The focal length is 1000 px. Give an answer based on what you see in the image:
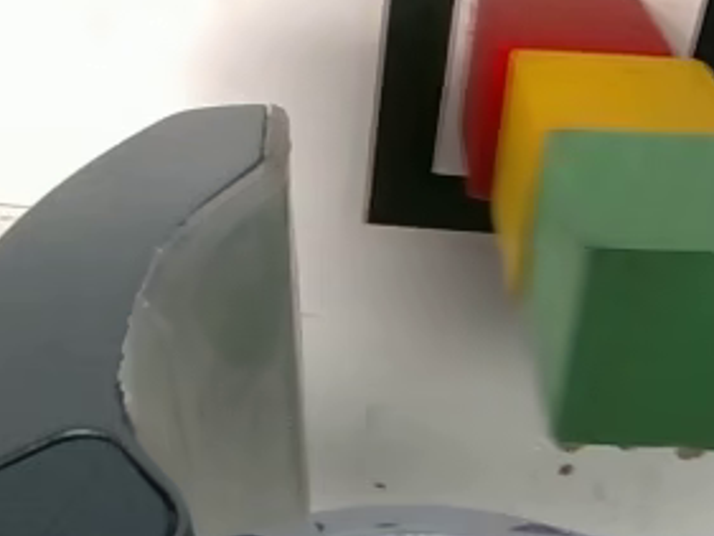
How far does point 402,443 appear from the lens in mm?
339

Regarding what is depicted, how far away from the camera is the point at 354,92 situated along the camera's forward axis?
0.267 meters

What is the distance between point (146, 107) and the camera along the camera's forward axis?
27.0 centimetres

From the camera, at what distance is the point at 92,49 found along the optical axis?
26.0cm

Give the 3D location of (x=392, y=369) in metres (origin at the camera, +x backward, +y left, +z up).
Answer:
(-0.321, -0.011, -0.032)

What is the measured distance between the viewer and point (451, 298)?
0.305 metres

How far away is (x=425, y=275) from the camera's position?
0.987ft

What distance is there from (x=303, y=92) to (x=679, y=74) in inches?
4.09

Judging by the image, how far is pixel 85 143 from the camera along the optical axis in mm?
277

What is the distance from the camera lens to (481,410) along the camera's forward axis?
1.083ft

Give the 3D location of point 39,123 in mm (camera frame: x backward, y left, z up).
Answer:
(-273, 90, 41)

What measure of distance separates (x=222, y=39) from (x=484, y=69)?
7.3 cm

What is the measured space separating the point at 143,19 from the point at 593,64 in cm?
11.9

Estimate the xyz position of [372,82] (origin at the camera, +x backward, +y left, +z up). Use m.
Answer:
(-0.266, -0.004, 0.050)

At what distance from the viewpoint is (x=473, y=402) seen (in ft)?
1.079
